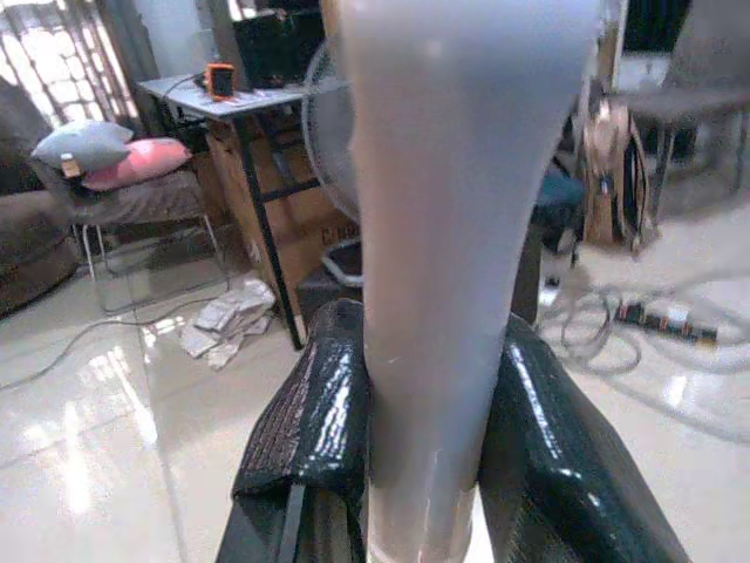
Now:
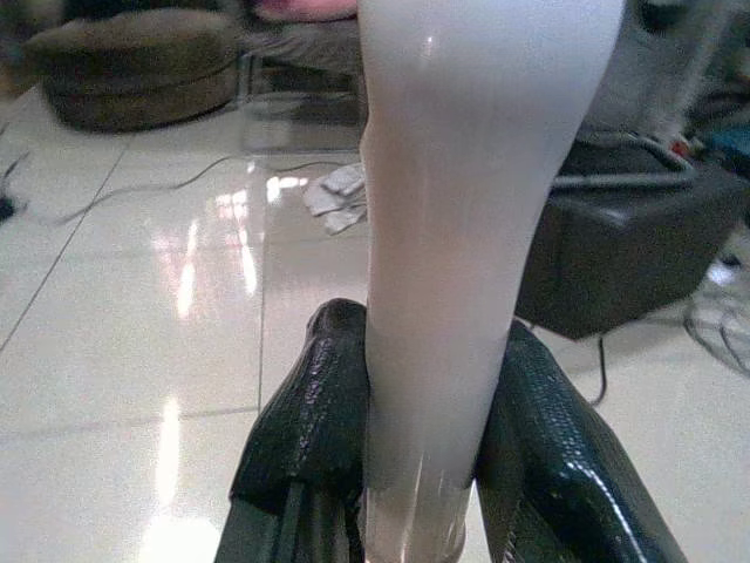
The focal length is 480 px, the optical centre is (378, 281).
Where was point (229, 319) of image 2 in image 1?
[133, 493]
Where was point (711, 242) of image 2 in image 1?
[528, 277]
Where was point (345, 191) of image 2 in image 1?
[218, 327]
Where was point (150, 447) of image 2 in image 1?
out of view
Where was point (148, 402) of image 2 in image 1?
out of view
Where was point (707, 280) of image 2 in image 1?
[540, 305]
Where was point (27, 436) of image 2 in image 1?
out of view
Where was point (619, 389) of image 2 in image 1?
hidden
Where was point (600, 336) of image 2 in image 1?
hidden
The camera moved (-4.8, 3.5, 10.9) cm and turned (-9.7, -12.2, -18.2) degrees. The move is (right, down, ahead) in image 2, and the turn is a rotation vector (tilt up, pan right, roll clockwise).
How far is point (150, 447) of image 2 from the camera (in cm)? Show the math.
Same point in image 1: out of view, so can't triangulate
Depth ≈ 78.5 cm
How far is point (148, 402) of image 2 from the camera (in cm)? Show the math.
Same point in image 1: out of view, so can't triangulate
Depth ≈ 84.8 cm
